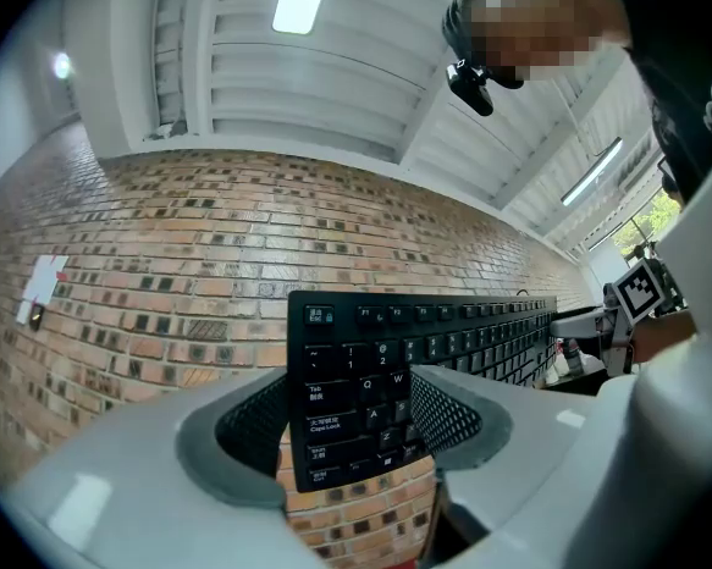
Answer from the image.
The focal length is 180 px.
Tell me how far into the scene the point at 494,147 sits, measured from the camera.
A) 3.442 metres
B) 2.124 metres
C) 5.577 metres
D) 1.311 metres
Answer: D
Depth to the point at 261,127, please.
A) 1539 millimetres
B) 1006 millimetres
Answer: B
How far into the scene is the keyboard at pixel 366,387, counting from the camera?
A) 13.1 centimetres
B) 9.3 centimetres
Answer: B
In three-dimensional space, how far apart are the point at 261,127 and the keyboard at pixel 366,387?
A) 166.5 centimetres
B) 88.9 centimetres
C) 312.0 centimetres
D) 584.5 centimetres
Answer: A
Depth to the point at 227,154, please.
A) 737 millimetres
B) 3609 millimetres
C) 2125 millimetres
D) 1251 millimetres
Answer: A
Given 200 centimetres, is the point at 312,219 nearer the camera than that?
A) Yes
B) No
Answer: A
